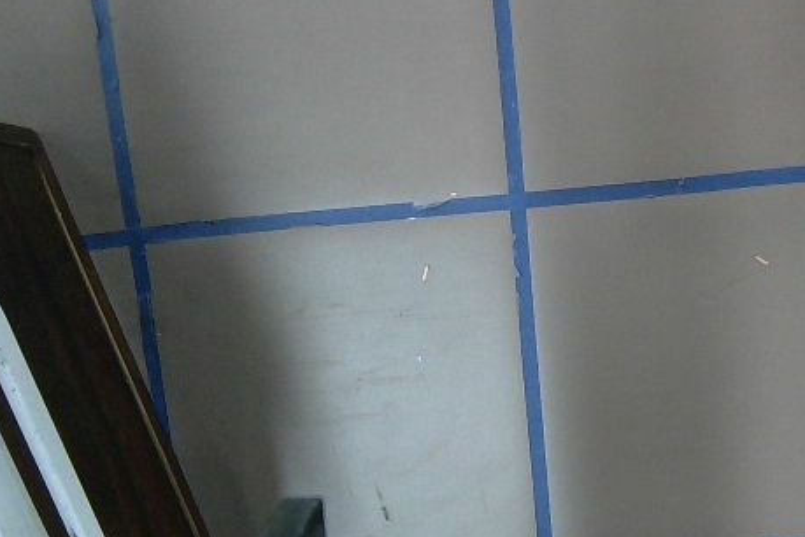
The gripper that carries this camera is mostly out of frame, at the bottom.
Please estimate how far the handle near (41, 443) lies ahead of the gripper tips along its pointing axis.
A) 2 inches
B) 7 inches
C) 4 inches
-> B
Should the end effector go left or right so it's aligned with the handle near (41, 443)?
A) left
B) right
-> A
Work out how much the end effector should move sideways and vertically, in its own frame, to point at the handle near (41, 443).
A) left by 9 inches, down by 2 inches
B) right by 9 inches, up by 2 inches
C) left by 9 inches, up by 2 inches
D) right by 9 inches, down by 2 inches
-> A
